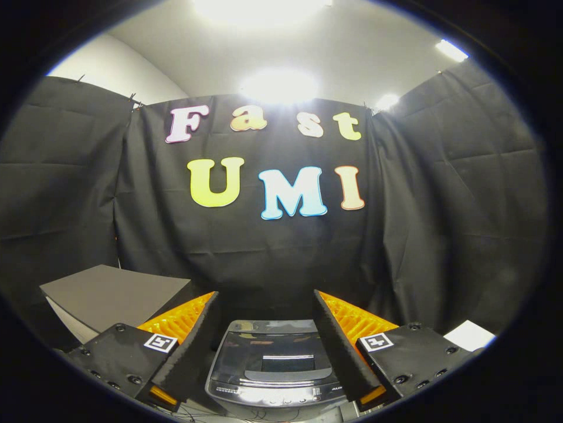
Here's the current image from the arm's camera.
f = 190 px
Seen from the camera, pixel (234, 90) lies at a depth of 228 cm.
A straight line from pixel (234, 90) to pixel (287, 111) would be 189 cm long.
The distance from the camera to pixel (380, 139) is 113 cm.
